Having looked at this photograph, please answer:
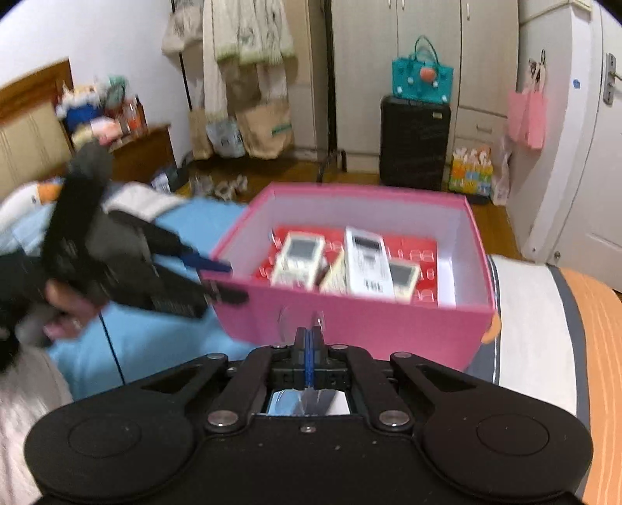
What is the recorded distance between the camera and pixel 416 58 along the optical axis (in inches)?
42.63

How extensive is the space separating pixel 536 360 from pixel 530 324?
62 mm

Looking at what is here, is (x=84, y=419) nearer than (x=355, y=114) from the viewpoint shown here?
Yes

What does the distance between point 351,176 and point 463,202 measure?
1.442m

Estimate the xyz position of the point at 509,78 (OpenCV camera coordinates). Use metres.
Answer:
(1.122, -1.064, 1.032)

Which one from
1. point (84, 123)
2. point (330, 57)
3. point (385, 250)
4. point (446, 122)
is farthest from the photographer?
point (330, 57)

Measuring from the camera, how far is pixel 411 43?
111.5cm

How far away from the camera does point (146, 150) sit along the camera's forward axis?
3.681 feet

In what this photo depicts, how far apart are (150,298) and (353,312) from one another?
0.170m

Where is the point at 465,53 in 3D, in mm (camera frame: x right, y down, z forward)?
(854, -1164, 1043)

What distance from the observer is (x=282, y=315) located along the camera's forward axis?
0.948ft

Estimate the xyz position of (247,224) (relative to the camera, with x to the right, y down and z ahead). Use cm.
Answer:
(-8.0, -6.3, 38.5)

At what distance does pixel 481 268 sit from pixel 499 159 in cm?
154.4

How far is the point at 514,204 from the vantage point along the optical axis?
124.7 cm

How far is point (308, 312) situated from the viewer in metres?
0.274

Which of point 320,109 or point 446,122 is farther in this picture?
point 320,109

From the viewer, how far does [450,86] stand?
1080 mm

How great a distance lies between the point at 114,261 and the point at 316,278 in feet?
0.819

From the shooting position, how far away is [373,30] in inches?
44.05

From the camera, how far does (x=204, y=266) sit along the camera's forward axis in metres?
0.283

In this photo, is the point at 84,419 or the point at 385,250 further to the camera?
the point at 385,250

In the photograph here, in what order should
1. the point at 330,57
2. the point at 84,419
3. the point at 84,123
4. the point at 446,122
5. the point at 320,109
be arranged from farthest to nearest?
the point at 320,109 → the point at 330,57 → the point at 446,122 → the point at 84,123 → the point at 84,419

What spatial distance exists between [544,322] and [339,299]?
1.072ft
